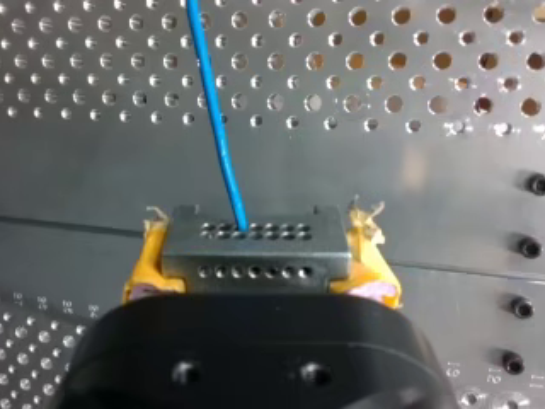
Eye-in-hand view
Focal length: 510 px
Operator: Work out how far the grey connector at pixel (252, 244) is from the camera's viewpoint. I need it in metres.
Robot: That's 0.120 m.
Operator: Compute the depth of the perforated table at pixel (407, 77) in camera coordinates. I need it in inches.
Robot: Around 9.9 in.
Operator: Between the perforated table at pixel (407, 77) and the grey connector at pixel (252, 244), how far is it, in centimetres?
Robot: Close to 16.5 cm.
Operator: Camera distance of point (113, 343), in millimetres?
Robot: Roughly 79 mm from the viewpoint.
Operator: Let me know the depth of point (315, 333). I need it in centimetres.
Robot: Approximately 8.2 cm.
